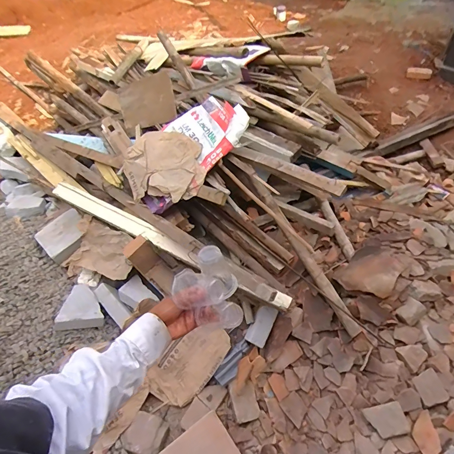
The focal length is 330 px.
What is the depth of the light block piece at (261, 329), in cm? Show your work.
Endpoints: (271, 307), (253, 345)
Actual size ≈ 18.8 cm
Apparent size = sqrt((271 - 253)^2 + (345 - 307)^2) = 42 px
Distance from the camera = focal length * actual size / apparent size = 330 * 18.8 / 42 = 147.7 cm
